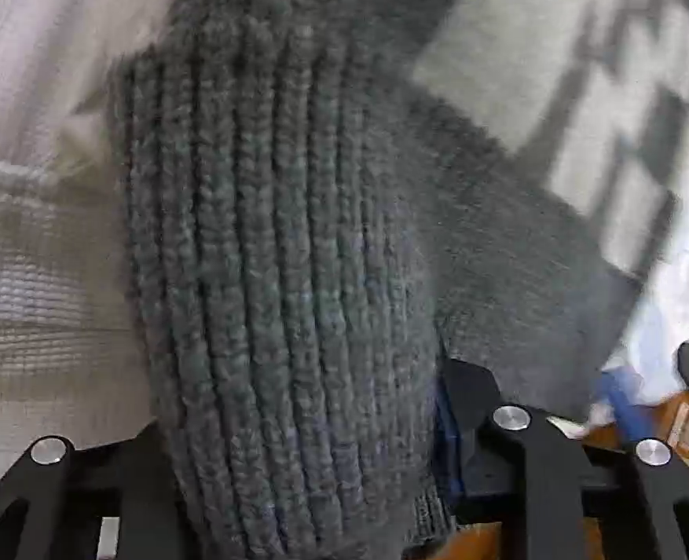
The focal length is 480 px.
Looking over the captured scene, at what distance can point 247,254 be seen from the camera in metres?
0.07

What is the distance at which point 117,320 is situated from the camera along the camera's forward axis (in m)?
0.14

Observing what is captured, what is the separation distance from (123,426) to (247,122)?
13.8 cm

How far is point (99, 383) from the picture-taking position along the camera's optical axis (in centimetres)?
14.8

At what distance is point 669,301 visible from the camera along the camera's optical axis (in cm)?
55.1

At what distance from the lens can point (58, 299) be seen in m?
0.13

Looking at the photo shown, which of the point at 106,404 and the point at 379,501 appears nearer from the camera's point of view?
the point at 379,501

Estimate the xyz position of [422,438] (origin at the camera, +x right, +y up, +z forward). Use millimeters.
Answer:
(14, -29, 84)

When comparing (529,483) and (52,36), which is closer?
(529,483)

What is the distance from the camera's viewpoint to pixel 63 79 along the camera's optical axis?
110 mm

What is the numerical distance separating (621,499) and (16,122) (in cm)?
16.5

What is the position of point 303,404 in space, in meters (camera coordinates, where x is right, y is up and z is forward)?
(-0.006, -0.019, 0.070)

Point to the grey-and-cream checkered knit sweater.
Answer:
(430,31)

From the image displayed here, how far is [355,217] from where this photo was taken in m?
0.07

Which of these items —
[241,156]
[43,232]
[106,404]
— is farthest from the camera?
[106,404]

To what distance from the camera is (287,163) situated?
6.7 cm

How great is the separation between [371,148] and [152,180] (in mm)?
35

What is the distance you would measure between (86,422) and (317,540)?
0.12m
